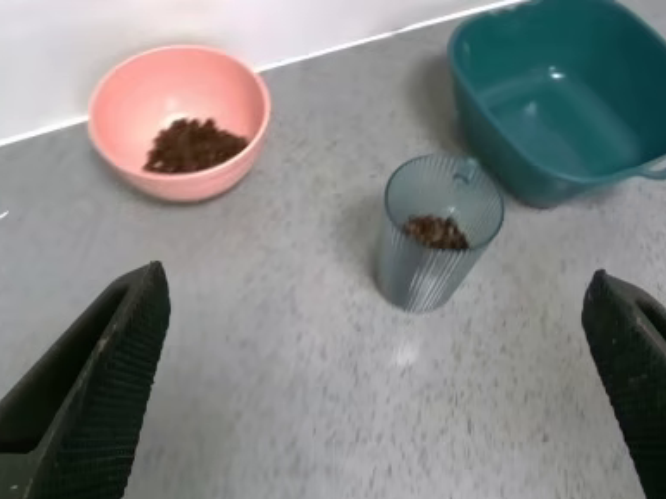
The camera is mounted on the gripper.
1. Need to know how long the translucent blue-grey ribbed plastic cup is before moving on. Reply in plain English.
Around 12.1 cm, longest side.
